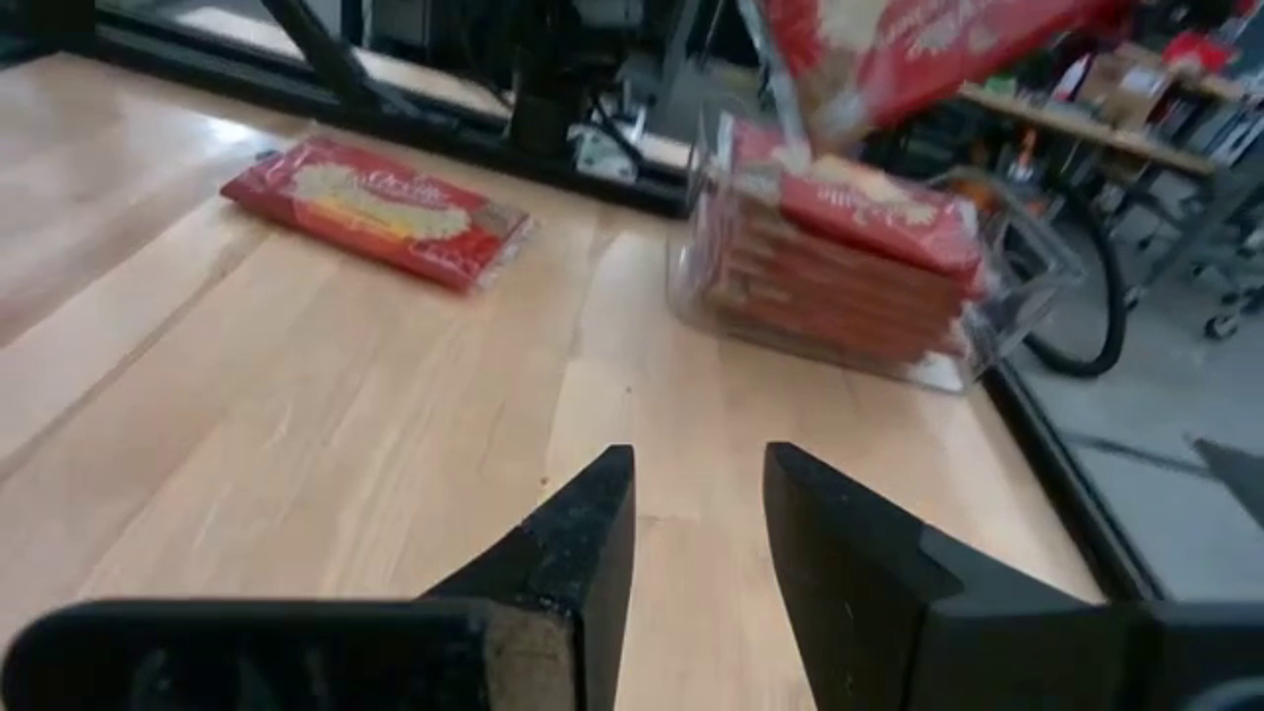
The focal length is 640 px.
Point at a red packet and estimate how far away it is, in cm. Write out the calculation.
Position in the image: (330, 188)
Edge pixels: (259, 162), (507, 256)
Span in pixels = √((507 - 259)² + (256 - 162)²) = 265 px
Real span ≈ 16.6 cm
Depth = focal length × real span / span in pixels = 640 × 16.6 / 265 = 40.1 cm
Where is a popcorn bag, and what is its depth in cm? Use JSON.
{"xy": [875, 58], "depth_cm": 28.2}
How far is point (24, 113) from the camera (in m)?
0.397
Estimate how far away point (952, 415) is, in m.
0.424
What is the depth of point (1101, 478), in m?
1.929
